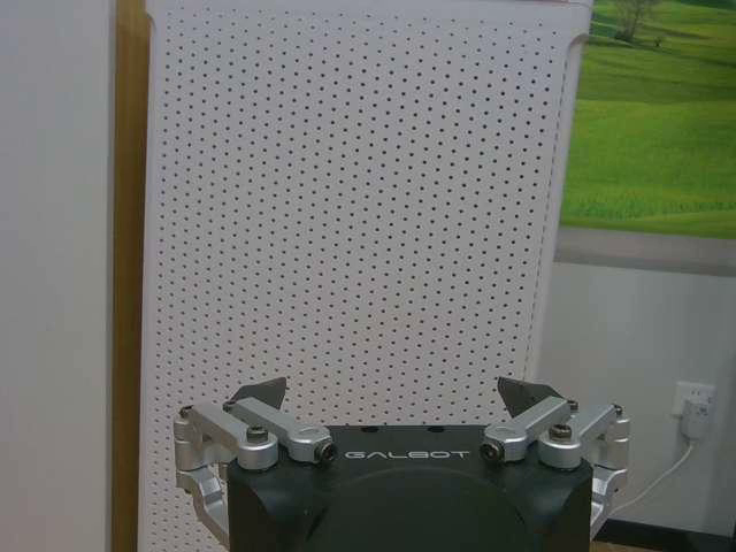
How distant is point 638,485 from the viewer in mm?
1090

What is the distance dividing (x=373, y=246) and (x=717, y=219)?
88.8cm

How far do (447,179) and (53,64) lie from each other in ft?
1.843

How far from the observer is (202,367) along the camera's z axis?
24.25 inches

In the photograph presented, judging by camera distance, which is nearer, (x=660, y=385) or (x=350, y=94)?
(x=350, y=94)

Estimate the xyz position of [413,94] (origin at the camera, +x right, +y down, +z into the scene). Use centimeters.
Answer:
(5.2, -22.7, 54.2)

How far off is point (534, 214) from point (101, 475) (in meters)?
0.746

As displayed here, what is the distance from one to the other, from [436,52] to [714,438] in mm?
1105

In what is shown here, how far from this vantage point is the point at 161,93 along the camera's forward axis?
56.9cm

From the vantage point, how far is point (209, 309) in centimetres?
60.4

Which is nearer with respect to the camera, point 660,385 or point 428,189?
point 428,189

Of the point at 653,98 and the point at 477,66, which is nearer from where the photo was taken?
the point at 477,66

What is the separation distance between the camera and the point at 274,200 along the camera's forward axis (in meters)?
0.577

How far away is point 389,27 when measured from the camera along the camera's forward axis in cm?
53.2

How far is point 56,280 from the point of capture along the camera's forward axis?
0.661 metres

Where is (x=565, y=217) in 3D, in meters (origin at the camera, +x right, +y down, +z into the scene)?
(0.445, -0.149, 1.028)

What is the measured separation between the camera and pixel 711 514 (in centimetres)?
107.8

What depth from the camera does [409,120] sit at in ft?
1.793

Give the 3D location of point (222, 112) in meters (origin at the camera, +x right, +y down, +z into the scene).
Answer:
(-0.185, -0.215, 0.565)

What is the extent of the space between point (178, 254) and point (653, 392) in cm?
107.4

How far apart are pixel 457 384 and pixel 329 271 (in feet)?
0.717
